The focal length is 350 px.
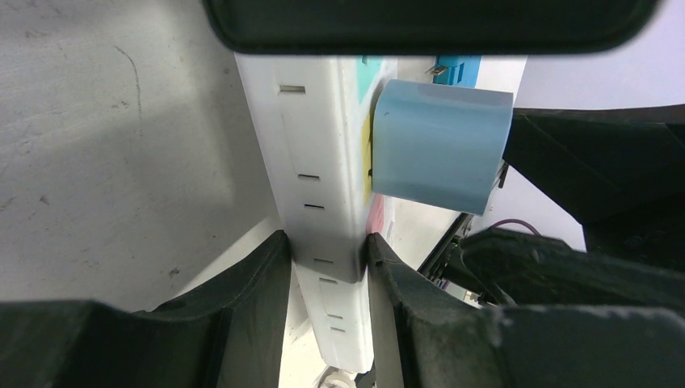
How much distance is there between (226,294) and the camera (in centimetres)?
8.1

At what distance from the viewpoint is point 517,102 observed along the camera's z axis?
62.7 centimetres

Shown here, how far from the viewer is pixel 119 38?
8.9 centimetres

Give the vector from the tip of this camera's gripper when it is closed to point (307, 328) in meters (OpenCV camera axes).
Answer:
(-0.017, 0.071, 0.087)

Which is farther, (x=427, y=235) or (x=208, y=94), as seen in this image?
(x=427, y=235)

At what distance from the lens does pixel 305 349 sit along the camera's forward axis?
24.5cm

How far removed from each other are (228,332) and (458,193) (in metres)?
0.09

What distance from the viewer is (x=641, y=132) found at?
12.9 centimetres

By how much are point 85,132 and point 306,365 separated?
0.728 ft

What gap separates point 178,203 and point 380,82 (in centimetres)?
8.1

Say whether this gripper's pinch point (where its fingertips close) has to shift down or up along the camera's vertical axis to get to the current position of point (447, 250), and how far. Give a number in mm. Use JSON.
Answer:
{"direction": "down", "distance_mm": 57}

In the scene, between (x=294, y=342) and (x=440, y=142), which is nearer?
(x=440, y=142)

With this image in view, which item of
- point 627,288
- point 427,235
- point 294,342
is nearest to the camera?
point 627,288

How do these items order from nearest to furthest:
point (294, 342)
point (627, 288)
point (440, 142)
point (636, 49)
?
point (627, 288) → point (440, 142) → point (294, 342) → point (636, 49)

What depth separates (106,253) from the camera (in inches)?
4.19

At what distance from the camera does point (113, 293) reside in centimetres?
11.3

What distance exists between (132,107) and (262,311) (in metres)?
0.07

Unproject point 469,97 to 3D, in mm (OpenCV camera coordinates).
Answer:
(41, -32, 112)

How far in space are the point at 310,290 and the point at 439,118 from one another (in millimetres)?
92

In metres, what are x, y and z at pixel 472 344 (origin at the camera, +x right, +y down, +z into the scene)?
(0.014, 0.016, 0.037)

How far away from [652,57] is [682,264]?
0.53 m

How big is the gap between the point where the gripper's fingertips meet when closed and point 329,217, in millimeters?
32

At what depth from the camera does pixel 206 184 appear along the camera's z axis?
128 mm

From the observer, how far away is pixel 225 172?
134mm

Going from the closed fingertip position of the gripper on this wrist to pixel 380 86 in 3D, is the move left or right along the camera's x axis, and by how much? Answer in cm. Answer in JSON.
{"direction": "right", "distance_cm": 1.8}

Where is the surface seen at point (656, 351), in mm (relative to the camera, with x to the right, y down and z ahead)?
(28, 14, 31)

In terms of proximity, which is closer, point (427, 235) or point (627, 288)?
point (627, 288)
